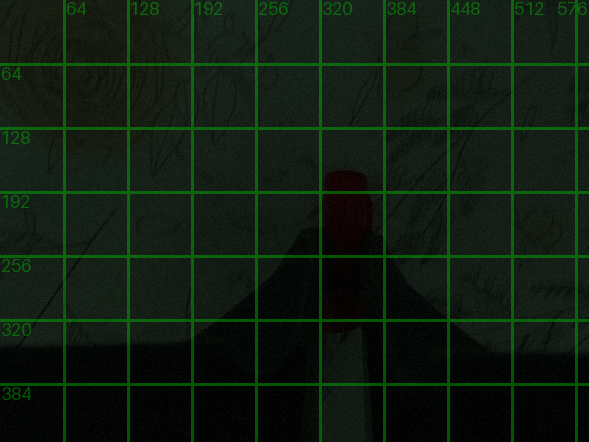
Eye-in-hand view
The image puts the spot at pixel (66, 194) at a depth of 5.8 inches.
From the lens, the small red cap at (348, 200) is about 5.4 inches away.
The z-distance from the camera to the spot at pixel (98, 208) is 5.8 inches.
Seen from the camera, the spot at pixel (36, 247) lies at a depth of 5.9 inches.
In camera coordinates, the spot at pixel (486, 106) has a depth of 5.7 inches.
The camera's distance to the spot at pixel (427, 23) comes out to 5.4 inches.
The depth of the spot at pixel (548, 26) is 5.5 inches.
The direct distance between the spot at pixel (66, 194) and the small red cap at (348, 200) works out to 2.8 inches.
